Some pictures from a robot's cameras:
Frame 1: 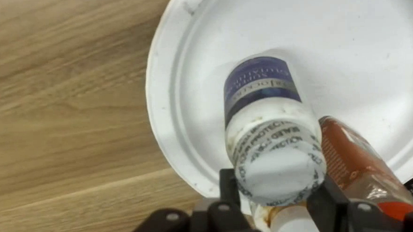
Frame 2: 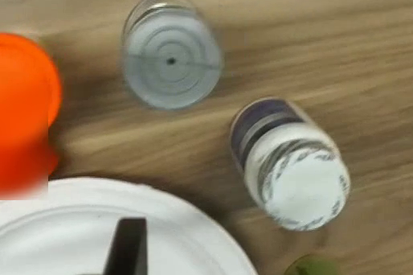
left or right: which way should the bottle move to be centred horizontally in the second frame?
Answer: left
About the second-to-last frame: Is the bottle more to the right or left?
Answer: right
